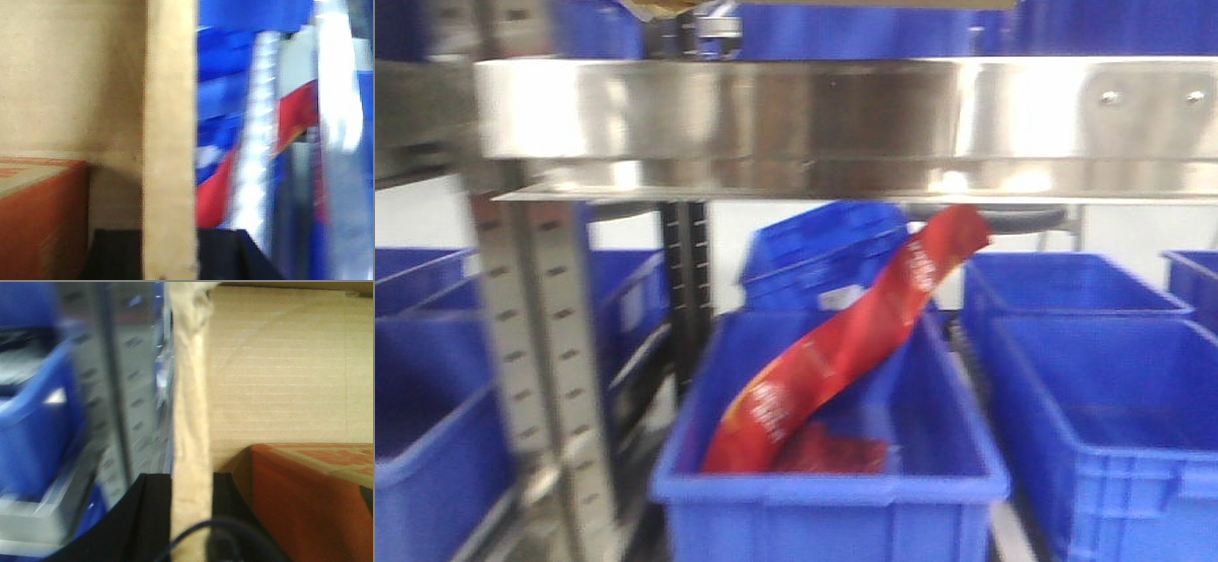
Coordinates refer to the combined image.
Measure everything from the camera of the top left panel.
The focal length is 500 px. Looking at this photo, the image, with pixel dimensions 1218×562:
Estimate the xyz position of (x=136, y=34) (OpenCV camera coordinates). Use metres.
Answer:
(-0.025, -0.053, 0.250)

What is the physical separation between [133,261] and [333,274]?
0.36 metres

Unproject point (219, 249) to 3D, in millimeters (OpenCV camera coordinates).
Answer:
(6, 22, 100)

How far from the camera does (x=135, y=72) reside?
0.25m

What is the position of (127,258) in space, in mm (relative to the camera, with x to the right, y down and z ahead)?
(-11, 23, 97)

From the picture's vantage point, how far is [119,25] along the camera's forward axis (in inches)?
9.73

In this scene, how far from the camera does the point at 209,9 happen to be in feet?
2.17

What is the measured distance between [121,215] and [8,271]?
8.1cm

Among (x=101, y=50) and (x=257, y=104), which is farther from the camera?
(x=257, y=104)

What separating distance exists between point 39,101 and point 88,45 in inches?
1.51

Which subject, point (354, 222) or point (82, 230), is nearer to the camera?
point (82, 230)

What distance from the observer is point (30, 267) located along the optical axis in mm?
189

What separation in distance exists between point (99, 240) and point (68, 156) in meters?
0.14

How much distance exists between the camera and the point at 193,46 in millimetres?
86

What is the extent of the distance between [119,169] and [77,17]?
0.08 meters

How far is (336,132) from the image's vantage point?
0.56 m

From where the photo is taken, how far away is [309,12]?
0.67 meters

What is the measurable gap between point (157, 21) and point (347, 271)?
0.39 m

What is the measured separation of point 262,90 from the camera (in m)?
0.64

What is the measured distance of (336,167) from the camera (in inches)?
20.37

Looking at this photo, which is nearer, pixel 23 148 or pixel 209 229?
pixel 209 229

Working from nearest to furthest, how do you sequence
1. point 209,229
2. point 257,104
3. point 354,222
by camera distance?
point 209,229 → point 354,222 → point 257,104

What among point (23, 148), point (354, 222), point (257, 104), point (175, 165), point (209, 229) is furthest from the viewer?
point (257, 104)
